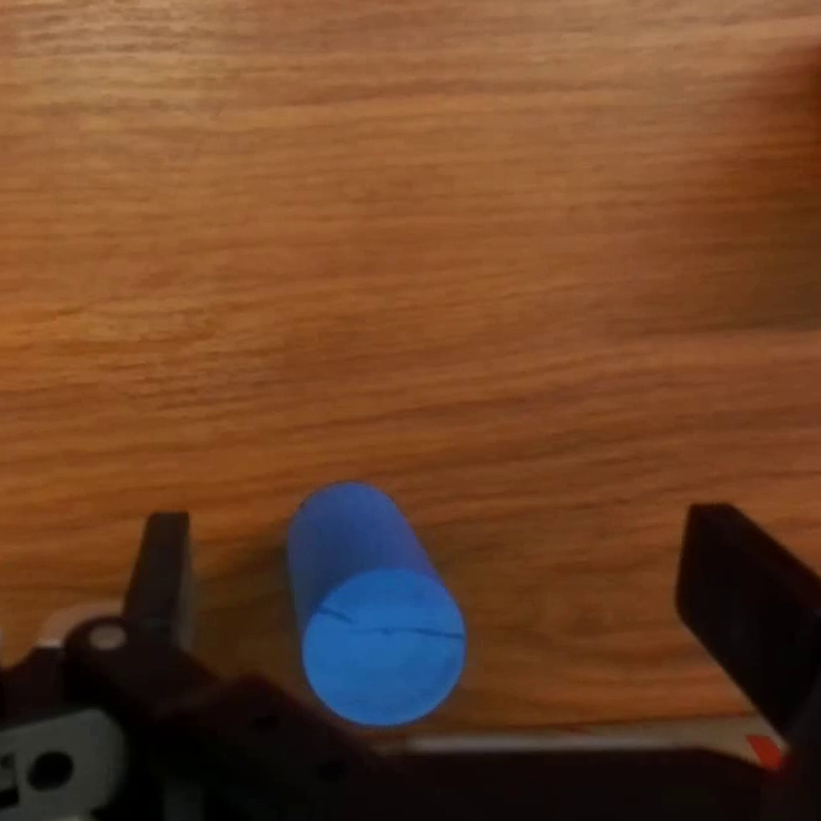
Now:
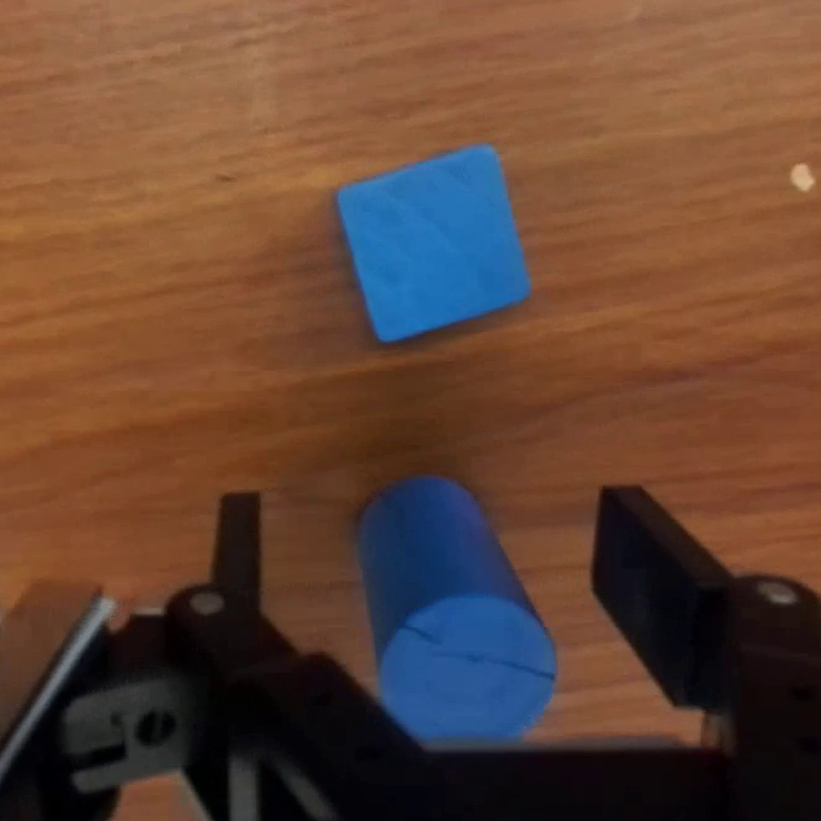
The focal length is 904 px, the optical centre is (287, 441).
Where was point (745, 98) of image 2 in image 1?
out of view
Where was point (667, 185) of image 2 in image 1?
out of view
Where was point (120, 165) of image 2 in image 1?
out of view
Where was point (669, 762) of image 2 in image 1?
on the gripper
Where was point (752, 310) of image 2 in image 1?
out of view
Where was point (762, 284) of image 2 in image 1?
out of view
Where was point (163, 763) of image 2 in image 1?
on the gripper
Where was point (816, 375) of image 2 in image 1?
out of view
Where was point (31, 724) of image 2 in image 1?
on the gripper
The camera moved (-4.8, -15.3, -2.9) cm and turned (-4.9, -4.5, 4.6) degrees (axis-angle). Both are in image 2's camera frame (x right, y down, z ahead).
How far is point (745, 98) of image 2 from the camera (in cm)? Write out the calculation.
In image 1: out of view, so can't triangulate
Depth ≈ 17.4 cm
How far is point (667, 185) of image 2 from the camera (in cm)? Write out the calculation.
In image 1: out of view, so can't triangulate
Depth ≈ 17.9 cm
